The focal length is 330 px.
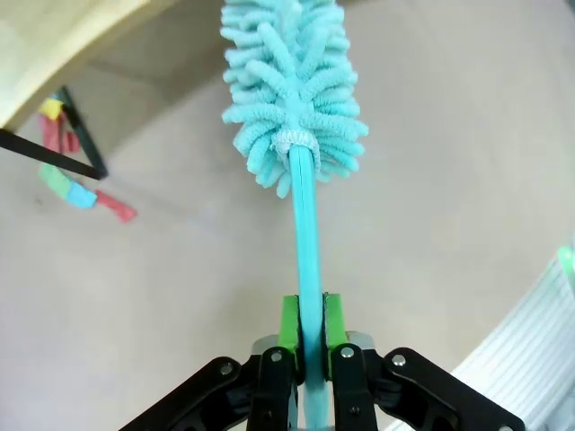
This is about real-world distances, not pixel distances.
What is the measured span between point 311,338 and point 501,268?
12.30 inches

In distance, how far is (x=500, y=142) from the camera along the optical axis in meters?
0.328

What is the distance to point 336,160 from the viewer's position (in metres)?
0.153

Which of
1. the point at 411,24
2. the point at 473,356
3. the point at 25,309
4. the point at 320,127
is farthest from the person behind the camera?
the point at 473,356

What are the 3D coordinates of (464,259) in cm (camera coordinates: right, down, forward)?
(18.9, 4.2, 31.9)

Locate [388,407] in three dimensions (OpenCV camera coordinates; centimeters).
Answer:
(3.4, 6.4, 9.6)

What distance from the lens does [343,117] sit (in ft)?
0.454

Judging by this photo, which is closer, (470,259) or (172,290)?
(172,290)

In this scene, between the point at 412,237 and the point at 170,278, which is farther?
the point at 412,237

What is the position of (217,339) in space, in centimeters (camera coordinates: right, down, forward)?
(-6.9, 11.4, 29.2)

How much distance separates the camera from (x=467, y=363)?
46.5 cm

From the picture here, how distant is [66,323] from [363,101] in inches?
15.26

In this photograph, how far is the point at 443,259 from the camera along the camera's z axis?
317 mm

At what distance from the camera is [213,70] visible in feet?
0.974

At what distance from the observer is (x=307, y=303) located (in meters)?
0.128

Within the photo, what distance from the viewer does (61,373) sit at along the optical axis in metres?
0.271

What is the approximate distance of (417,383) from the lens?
0.087 m

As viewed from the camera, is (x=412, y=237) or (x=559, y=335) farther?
(x=559, y=335)

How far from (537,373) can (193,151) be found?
74.6cm

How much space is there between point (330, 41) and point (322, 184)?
176 mm

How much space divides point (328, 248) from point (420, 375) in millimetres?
216

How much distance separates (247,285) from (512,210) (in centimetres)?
31.6

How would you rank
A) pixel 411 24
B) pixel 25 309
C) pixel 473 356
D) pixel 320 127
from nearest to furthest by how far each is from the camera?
pixel 320 127 < pixel 25 309 < pixel 411 24 < pixel 473 356
